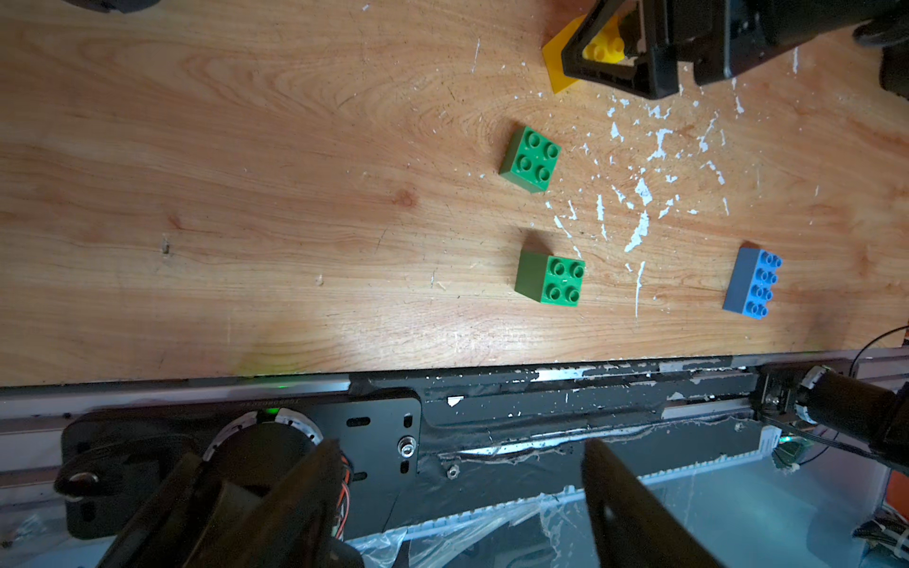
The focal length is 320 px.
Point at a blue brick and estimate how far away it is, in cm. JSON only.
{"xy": [749, 292], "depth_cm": 31.4}
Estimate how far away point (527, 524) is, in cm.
29.0
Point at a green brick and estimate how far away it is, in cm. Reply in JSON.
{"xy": [531, 156], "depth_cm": 22.0}
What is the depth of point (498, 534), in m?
0.28
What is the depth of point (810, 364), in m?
0.39
